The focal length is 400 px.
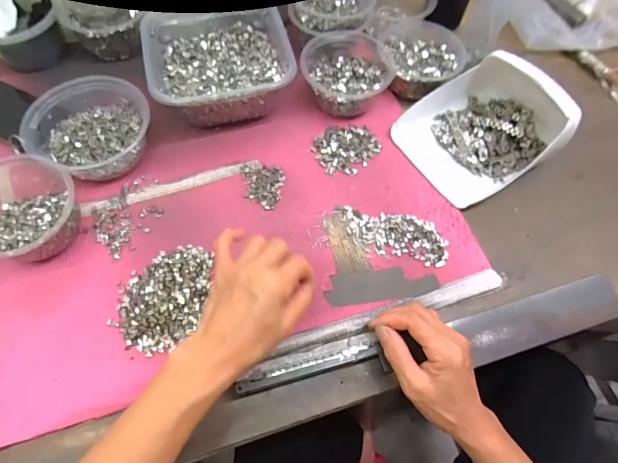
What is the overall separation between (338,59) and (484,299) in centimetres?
36.1

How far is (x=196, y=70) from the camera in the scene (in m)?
0.520

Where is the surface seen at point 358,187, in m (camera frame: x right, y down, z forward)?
(0.060, -0.053, 0.483)

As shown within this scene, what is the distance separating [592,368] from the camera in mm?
927

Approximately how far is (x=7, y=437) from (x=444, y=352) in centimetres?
39.2

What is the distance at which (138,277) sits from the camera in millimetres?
420

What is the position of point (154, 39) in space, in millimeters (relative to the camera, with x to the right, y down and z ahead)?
(-195, -244, 500)

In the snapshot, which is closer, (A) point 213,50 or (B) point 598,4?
(A) point 213,50

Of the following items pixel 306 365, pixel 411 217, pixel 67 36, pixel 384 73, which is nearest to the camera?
pixel 306 365

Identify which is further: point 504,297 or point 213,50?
point 213,50

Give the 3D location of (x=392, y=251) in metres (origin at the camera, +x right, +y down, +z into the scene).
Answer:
(0.094, 0.022, 0.444)

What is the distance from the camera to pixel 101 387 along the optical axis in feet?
1.235

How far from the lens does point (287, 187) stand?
1.568 feet

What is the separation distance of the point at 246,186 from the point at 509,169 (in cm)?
32.5

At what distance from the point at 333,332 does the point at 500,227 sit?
249 millimetres

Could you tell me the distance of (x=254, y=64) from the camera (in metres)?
0.516

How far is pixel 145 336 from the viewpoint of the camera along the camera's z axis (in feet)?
1.278

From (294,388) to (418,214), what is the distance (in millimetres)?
240

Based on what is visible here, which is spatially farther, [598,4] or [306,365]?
[598,4]

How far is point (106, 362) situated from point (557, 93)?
56.4 cm

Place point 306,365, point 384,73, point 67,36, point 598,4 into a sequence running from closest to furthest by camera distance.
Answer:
point 306,365 < point 384,73 < point 67,36 < point 598,4

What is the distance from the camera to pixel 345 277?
0.430m

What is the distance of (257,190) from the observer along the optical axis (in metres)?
0.473
